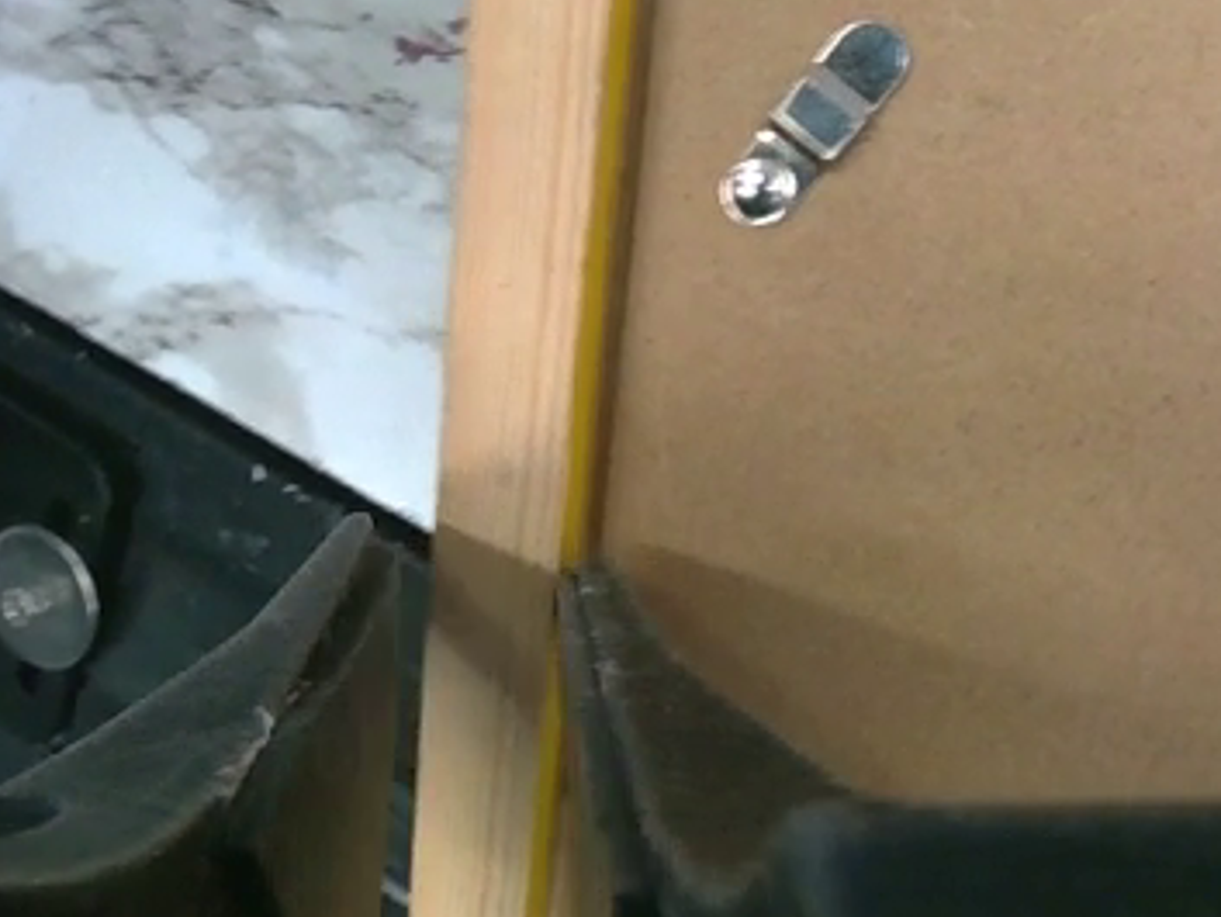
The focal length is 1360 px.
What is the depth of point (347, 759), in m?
0.123
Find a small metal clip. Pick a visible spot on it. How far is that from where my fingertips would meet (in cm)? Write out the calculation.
Where the fingertips would meet: pixel (476, 582), depth ≈ 14.9 cm
Small metal clip: pixel (859, 67), depth ≈ 14.5 cm
Forward = object depth - fingertip depth = 14.5 - 14.9 = -0.4 cm
Right of the fingertips ≈ 4.1 cm
Down from the fingertips ≈ -5.6 cm
Total distance = √(forward² + right² + down²) = √((-0.4)² + 4.1² + (-5.6)²) = 7.0 cm
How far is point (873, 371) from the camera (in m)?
0.150
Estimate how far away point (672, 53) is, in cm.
15.1
